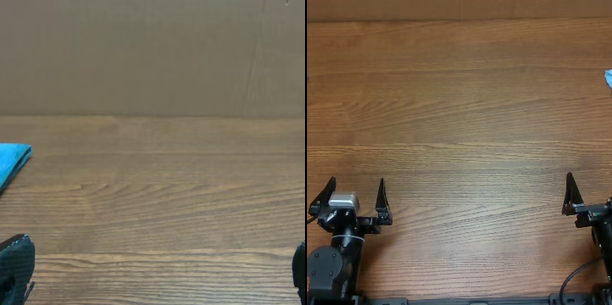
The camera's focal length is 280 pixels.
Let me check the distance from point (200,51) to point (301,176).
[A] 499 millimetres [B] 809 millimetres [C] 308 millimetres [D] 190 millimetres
C
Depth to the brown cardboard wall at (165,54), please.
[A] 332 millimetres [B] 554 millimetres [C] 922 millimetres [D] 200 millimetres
B
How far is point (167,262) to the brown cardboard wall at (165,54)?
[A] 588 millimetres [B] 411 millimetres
B
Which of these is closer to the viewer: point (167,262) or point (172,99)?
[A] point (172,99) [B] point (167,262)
B
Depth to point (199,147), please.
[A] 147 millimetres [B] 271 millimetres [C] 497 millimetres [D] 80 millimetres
C
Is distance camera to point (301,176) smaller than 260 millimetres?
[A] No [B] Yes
A
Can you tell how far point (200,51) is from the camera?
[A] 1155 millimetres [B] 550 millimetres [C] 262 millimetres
B
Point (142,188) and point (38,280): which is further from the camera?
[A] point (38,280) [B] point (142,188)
B
